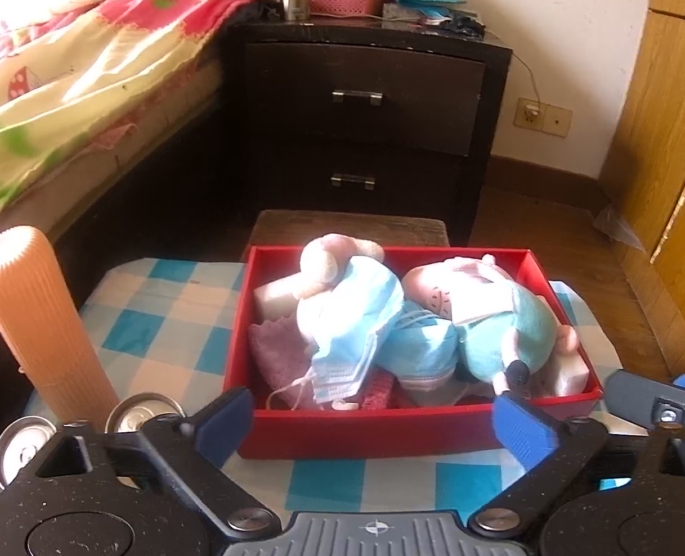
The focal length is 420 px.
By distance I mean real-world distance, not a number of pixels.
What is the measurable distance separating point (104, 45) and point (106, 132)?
0.915 feet

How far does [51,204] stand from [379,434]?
42.4 cm

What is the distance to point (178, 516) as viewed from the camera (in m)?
0.058

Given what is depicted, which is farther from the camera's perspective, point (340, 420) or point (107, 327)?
point (107, 327)

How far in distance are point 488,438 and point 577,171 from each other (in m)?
1.148

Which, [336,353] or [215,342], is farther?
[215,342]

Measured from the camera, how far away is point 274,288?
1.190 feet

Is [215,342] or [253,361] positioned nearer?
[253,361]

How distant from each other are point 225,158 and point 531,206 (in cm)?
87.9

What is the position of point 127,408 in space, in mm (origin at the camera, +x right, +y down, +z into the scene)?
(-136, 80, 230)

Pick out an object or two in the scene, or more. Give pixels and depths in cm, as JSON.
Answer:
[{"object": "pink cloth", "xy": [279, 352], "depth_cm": 34.4}, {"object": "plush toy", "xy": [501, 330], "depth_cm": 26.7}, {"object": "red box", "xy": [411, 428], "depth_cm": 27.6}]

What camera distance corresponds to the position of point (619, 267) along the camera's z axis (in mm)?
964

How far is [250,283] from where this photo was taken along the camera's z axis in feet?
1.201

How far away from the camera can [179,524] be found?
0.184ft

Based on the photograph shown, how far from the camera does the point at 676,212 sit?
0.703 metres

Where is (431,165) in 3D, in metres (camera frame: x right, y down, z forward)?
(0.178, -0.230, 0.817)

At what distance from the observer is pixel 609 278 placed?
3.048 ft

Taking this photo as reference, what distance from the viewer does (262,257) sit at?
0.401m
